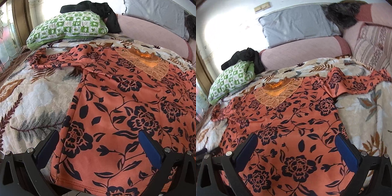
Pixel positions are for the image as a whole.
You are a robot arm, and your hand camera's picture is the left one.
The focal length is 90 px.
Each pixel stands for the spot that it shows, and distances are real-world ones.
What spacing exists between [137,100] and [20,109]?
30.7 cm

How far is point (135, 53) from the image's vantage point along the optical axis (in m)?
0.372

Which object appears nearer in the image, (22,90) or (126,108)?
(126,108)

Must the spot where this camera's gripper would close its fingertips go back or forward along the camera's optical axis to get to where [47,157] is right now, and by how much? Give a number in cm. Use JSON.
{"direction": "back", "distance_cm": 6.0}

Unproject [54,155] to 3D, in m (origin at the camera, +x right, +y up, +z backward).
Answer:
(-0.079, -0.102, -0.130)

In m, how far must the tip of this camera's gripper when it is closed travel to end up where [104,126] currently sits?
0.045

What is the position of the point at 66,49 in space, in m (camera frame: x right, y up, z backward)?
(-0.162, 0.251, -0.404)

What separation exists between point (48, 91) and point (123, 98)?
186 millimetres

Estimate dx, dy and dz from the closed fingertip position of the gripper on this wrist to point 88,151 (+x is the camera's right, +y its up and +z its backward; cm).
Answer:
(-1.8, -5.1, -1.3)

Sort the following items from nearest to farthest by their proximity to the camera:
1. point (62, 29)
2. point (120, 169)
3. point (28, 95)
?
point (120, 169) < point (28, 95) < point (62, 29)

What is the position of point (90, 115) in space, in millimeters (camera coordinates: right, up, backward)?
(-15, -35, -183)

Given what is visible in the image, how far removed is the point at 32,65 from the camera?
0.267 metres

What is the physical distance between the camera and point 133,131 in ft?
0.532

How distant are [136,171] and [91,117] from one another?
0.139 meters

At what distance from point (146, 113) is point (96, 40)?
48.5 centimetres

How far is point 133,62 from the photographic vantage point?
32.3 cm

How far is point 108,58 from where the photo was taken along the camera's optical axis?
13.15 inches

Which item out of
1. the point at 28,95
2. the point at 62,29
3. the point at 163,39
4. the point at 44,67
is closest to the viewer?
the point at 28,95

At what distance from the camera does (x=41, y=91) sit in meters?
0.211

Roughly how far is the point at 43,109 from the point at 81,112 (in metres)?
0.092

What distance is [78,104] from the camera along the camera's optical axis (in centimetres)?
19.7

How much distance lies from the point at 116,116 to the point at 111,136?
0.042 m

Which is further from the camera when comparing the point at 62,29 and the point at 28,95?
the point at 62,29

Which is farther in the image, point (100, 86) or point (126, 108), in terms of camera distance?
point (100, 86)

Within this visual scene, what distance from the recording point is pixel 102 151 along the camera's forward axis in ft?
0.463

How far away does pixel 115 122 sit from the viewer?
0.173 meters

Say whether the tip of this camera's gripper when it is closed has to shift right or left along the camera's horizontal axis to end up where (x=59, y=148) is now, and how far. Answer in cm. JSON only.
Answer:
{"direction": "left", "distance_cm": 7.0}
